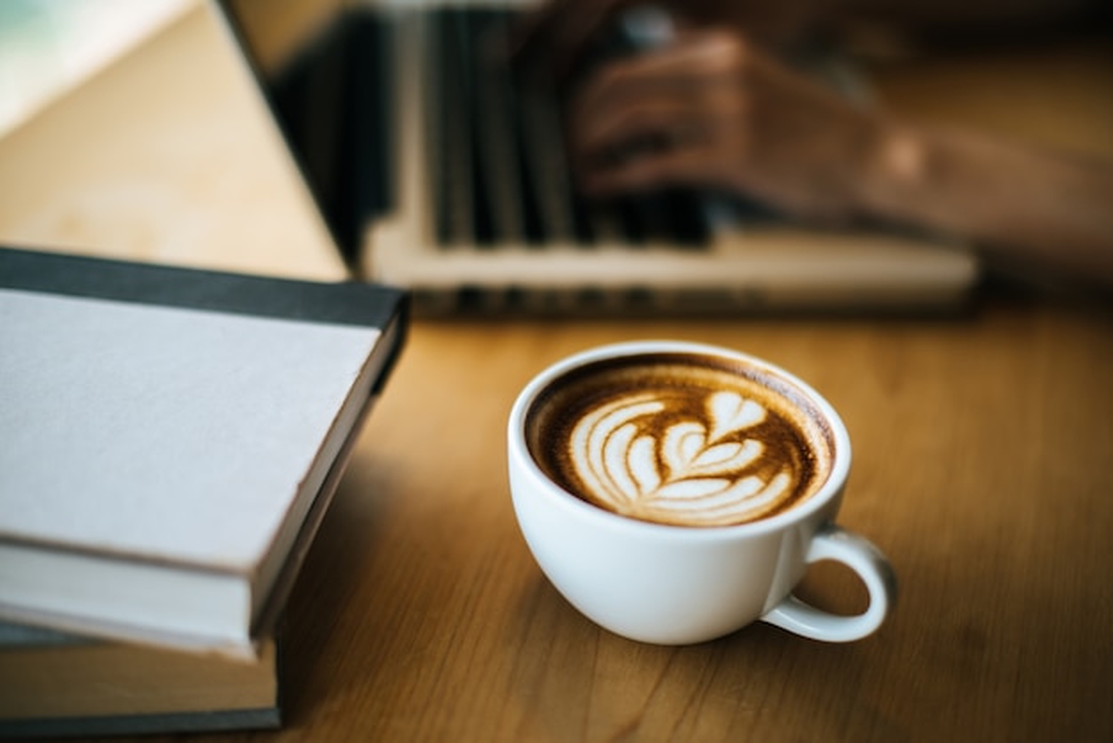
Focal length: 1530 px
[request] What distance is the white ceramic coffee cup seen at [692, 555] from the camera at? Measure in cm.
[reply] approx. 45 cm
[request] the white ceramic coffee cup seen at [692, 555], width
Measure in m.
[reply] approx. 0.09 m
